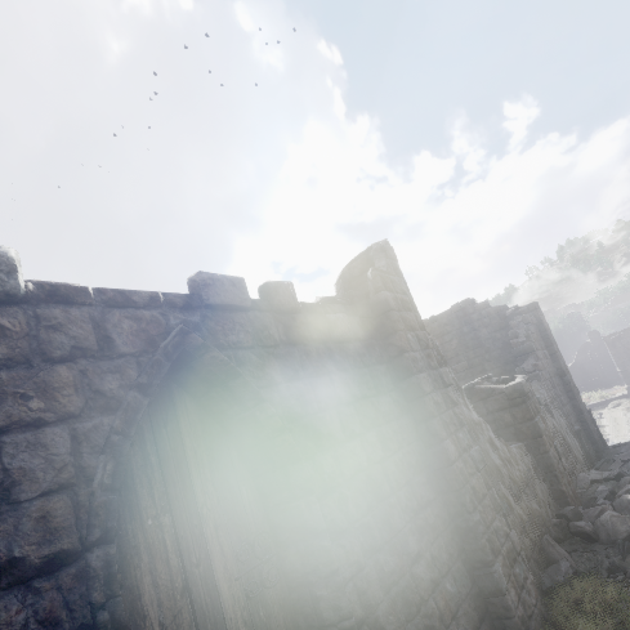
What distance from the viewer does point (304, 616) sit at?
360 cm

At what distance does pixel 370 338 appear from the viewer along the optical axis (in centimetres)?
634

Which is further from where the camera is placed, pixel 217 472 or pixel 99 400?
pixel 217 472

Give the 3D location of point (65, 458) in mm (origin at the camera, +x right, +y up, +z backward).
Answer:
(-1565, -908, -2546)

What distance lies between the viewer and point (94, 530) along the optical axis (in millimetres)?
2458

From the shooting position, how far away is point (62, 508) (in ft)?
7.94

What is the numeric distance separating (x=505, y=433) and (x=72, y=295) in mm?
10540

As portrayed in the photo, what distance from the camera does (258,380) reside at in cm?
410

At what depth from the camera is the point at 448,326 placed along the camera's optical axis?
2147 cm

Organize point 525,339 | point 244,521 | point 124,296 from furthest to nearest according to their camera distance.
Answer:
point 525,339 > point 244,521 > point 124,296

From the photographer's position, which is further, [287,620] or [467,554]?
[467,554]

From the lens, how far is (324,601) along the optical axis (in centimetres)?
361

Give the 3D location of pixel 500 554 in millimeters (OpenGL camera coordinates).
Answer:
(2736, -3543, -5705)

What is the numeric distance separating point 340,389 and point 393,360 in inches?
64.4

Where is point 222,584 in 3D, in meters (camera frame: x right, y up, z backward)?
(-0.77, -2.24, -3.24)

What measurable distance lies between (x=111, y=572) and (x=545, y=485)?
399 inches

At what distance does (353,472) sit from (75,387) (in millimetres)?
3081

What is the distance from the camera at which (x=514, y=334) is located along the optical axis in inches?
684

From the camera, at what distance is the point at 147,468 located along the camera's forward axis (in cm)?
323

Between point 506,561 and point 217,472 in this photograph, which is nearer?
point 217,472

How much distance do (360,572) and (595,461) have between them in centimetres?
1689

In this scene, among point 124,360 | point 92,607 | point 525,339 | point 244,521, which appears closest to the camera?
point 92,607

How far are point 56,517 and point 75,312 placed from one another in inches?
54.0
